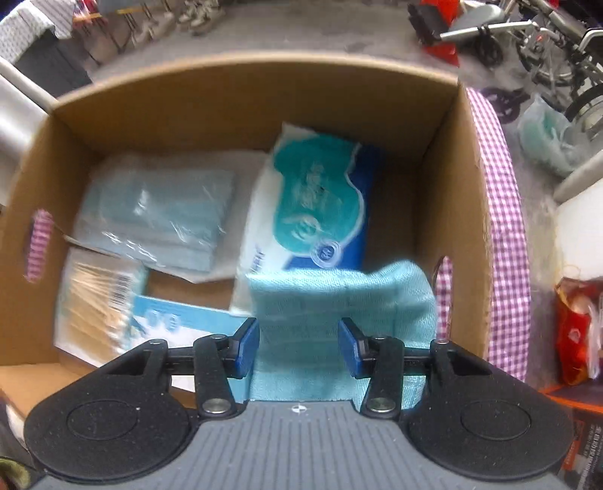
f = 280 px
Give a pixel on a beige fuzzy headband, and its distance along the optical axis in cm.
Beige fuzzy headband not found.
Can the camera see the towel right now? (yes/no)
Yes.
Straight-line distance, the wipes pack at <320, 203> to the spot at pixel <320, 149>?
4.1 centimeters.
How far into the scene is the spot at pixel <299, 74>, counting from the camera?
14.3 centimeters.
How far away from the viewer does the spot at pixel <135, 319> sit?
20.6 centimeters.
